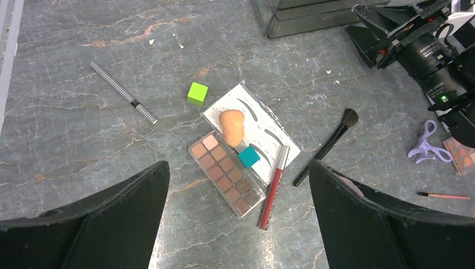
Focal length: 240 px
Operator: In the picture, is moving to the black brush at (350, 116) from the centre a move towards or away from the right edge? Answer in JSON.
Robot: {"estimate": "towards"}
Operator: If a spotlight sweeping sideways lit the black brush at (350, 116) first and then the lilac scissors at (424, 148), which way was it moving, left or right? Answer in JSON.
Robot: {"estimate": "right"}
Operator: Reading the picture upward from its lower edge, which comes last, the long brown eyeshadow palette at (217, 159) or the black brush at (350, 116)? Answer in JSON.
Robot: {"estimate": "the black brush"}
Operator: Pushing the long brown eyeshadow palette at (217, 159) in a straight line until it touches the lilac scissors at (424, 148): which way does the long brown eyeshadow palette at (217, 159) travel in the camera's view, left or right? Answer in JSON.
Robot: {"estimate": "right"}
